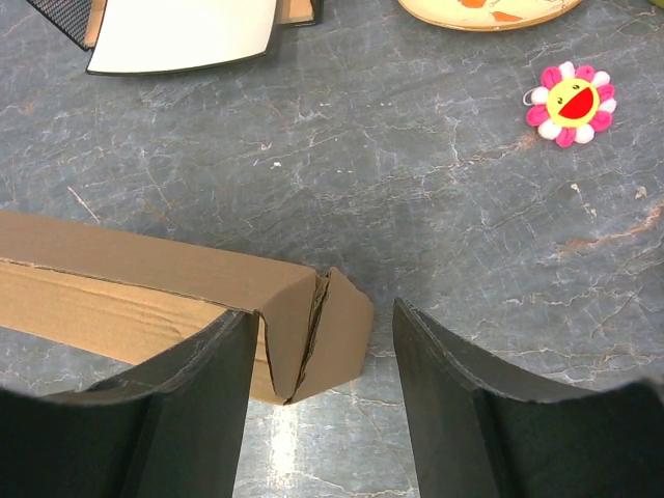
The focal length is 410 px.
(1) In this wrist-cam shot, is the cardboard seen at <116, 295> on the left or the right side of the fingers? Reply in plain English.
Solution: With respect to the fingers, the cardboard seen at <116, 295> is located on the left.
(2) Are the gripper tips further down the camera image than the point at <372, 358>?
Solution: No.
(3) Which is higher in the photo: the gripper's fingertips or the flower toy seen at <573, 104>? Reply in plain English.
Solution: In the photo, the flower toy seen at <573, 104> appears higher than the gripper's fingertips.
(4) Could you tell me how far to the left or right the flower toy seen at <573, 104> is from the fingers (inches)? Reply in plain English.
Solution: To line the gripper up with the flower toy seen at <573, 104>, it needs to move 7.9 in right.
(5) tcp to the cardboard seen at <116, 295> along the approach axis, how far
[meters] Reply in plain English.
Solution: The approach-axis offset between the TCP and the cardboard seen at <116, 295> is 0.032 m.
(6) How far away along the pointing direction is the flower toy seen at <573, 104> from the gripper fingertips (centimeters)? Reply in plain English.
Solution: In the gripper's forward direction, the gap from the tips to the flower toy seen at <573, 104> measures 22.0 cm.
